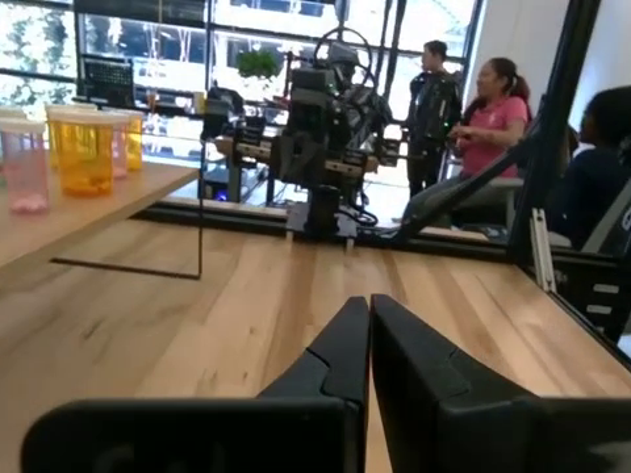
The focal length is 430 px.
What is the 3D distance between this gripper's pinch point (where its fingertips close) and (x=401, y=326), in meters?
0.025

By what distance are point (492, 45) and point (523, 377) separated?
13.580 ft

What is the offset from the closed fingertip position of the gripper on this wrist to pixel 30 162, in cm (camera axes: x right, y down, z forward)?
(-20.9, -7.1, 18.7)

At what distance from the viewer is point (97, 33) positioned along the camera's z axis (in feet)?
12.844

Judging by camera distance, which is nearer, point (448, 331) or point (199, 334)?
point (199, 334)

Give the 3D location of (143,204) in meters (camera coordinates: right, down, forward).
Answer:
(-0.151, -0.028, 0.380)

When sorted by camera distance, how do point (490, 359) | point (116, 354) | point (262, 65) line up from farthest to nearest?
1. point (262, 65)
2. point (490, 359)
3. point (116, 354)

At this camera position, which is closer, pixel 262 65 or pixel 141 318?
pixel 141 318

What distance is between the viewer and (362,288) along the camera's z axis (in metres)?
0.603

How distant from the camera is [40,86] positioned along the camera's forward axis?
4040 mm

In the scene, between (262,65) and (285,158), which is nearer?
(285,158)

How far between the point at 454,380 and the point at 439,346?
1.3 cm

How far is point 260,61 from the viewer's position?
2166 mm

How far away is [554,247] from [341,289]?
1.575ft

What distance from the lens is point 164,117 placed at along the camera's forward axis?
412.2 centimetres

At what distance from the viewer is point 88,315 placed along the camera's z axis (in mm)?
456

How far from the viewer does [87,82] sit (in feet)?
13.059

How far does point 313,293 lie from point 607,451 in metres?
0.535

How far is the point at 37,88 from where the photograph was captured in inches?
159.28

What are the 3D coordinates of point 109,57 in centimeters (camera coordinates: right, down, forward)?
(-187.6, -163.8, 393.2)

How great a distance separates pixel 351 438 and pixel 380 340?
49 millimetres

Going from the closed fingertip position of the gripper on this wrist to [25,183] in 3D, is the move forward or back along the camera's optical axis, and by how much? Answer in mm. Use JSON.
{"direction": "forward", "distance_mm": 192}

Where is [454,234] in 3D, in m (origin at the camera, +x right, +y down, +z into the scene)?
(0.278, -0.004, 0.845)

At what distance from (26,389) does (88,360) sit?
0.052 m

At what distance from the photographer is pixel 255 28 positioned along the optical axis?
391.1 cm

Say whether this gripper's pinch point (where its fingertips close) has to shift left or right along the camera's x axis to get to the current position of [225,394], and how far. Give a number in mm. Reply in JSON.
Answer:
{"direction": "left", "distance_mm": 90}

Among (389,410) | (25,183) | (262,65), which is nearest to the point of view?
(389,410)
